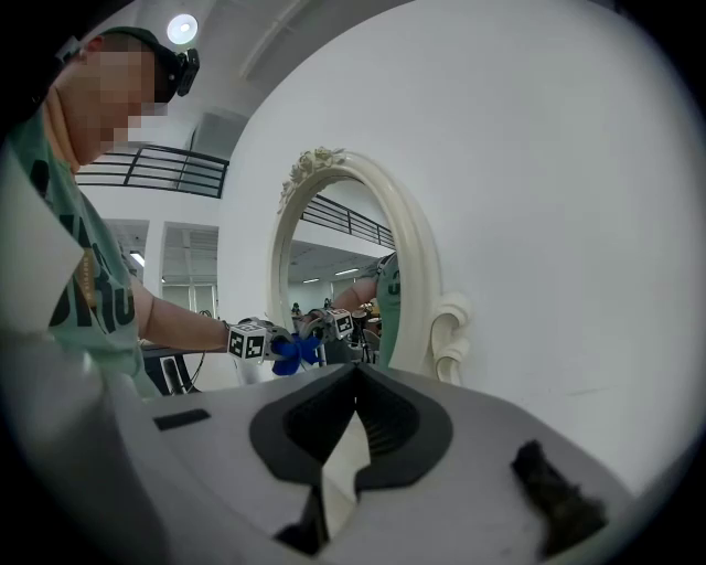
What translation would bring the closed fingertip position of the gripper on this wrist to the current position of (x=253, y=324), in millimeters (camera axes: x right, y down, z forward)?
(-253, 60, 276)

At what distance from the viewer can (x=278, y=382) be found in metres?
0.075

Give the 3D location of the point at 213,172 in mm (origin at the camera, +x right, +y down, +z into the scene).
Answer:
(-2451, -1883, 2071)

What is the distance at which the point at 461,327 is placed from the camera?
21.5 centimetres

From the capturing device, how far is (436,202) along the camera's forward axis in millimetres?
233

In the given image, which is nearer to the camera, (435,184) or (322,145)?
(435,184)

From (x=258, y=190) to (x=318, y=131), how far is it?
514 millimetres

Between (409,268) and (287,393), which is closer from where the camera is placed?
(287,393)

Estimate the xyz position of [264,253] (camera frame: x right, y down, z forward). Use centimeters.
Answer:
(-38.1, -11.7, 64.9)

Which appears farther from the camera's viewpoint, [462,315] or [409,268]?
[409,268]

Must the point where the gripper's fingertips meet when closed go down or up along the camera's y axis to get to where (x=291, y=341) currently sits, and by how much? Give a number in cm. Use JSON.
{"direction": "down", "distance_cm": 13.0}

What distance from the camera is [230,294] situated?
118.5cm

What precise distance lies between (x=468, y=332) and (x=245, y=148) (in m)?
2.138

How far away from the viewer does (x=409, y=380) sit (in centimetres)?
8.1

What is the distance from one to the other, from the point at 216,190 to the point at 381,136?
3.169m

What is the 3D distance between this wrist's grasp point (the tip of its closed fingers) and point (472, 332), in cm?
20.4

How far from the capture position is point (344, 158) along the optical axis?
0.306 m

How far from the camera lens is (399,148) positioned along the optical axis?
26.1cm

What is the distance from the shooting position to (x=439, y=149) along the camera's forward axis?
21.8cm

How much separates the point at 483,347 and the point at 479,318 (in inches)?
1.70

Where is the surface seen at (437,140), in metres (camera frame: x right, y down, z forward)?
(0.142, -0.241, 0.218)

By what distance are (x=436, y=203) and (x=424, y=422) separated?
0.899ft

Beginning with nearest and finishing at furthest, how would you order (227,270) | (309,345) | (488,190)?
(488,190), (309,345), (227,270)

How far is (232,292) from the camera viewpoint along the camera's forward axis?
111.5cm

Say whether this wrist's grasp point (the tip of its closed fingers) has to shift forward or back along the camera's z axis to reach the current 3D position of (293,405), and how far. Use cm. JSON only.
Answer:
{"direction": "back", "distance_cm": 5.1}

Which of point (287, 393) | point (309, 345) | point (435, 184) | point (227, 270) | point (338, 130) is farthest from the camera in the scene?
point (227, 270)

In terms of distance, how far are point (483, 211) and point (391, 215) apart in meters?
0.137
